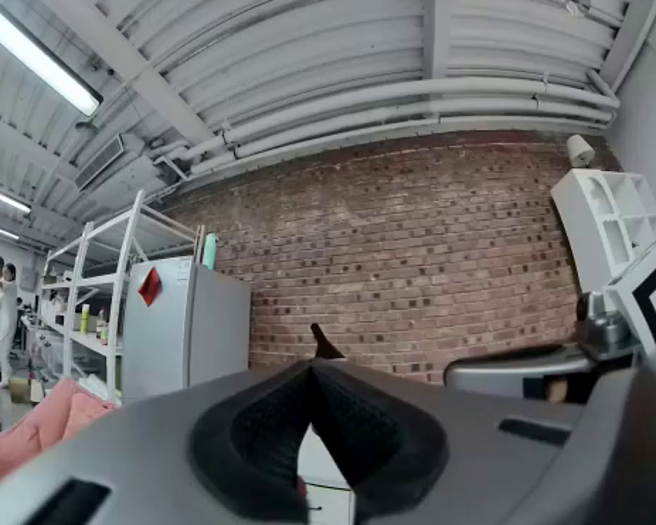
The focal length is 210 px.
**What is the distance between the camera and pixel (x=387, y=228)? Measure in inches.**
50.5 in

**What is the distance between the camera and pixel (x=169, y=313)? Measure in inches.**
30.2 in

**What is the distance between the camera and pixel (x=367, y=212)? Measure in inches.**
52.6 in

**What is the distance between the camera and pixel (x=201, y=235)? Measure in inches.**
58.5 in

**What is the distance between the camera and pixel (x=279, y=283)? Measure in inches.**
52.6 in

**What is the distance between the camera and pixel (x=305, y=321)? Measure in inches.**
48.7 in

